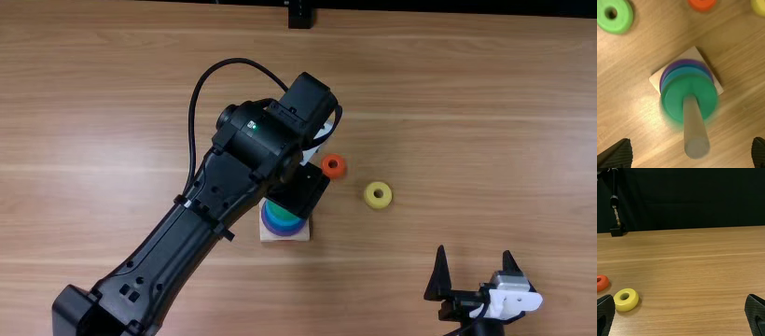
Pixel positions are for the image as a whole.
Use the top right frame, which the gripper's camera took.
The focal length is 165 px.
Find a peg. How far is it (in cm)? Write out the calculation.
Position in the image: (693, 127)
Edge pixels: (683, 127), (705, 126)
Span in the image = √((705 − 683)² + (127 − 126)²) = 22 px
Physical span ≈ 1.4 cm
Distance from the camera = focal length × physical span / span in the image = 165 × 1.4 / 22 = 10.5 cm
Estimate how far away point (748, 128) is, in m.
0.291
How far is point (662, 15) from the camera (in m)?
0.242
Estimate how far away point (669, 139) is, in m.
0.288
